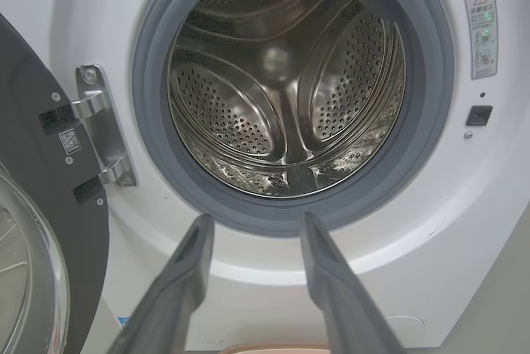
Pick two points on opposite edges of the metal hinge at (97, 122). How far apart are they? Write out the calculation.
Real size: about 12.6 cm
Endpoints: (80, 66), (116, 183)
Apparent size = sqrt((116 - 80)^2 + (183 - 66)^2) = 122 px
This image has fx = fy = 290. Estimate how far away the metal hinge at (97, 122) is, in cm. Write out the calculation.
Distance from the camera = focal length * real size / apparent size = 290 * 12.6 / 122 = 30.0 cm
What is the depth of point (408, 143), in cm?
33.9
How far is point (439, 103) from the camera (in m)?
0.302
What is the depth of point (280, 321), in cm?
50.0
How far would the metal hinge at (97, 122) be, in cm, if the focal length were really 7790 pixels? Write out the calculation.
Distance from the camera = focal length * real size / apparent size = 7790 * 12.6 / 122 = 804.5 cm
